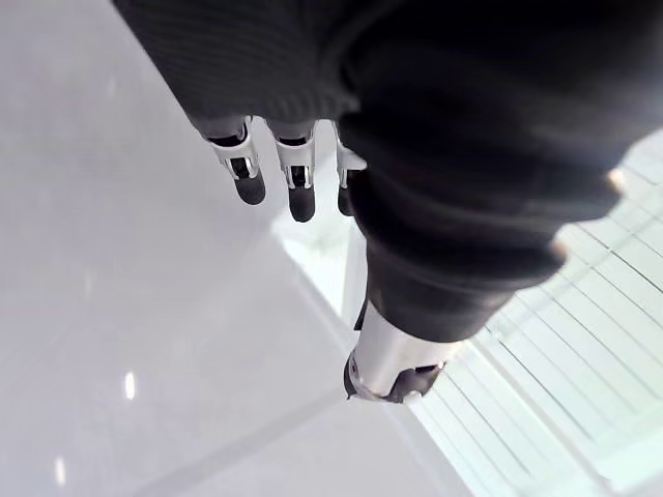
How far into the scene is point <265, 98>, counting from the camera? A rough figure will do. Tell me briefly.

The camera sees point <265, 98> at a depth of 68mm.

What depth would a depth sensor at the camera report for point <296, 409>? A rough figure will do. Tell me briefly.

Measured from the camera, point <296, 409> is 763mm away.

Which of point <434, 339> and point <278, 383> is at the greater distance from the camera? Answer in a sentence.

In terms of distance to the camera, between point <434, 339> and point <278, 383> the larger belongs to point <278, 383>.

